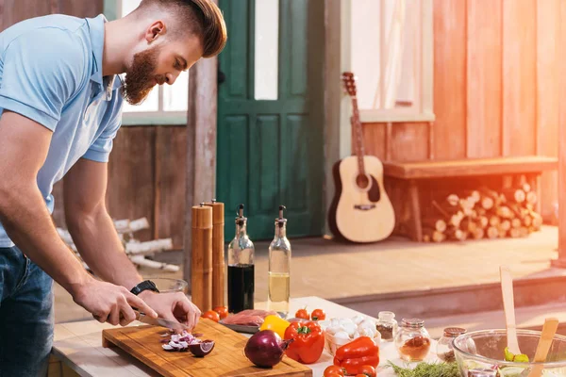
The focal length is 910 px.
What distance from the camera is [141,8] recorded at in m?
2.11

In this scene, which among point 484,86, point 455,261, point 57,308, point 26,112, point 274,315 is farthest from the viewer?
point 484,86

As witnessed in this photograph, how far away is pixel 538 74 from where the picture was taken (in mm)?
7156

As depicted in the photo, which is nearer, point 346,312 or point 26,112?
point 26,112

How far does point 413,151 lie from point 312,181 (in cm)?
88

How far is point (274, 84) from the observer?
6250 millimetres

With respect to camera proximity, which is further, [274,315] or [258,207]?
[258,207]

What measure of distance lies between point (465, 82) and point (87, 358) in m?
5.17

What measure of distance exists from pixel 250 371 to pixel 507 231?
495 centimetres

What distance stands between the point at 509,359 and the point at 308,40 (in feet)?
15.4

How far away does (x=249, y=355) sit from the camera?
2.05 m

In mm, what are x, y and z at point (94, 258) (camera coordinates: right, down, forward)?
(-503, 188, 2439)

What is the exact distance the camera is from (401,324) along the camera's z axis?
2332mm

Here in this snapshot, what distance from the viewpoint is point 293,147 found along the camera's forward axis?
20.9 ft

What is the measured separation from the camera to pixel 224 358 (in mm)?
2127

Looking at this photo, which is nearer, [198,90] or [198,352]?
[198,352]

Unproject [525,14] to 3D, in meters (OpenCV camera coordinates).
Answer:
(1.89, -1.36, 7.11)

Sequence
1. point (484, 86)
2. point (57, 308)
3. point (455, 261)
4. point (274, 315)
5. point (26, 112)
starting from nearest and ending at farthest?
point (26, 112)
point (274, 315)
point (57, 308)
point (455, 261)
point (484, 86)

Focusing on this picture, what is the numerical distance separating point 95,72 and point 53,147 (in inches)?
8.1

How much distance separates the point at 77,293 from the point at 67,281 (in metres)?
0.04

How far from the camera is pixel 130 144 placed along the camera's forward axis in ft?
19.1

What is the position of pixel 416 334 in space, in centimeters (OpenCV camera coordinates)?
(34, 37, 231)

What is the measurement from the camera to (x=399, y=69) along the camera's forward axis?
21.9ft
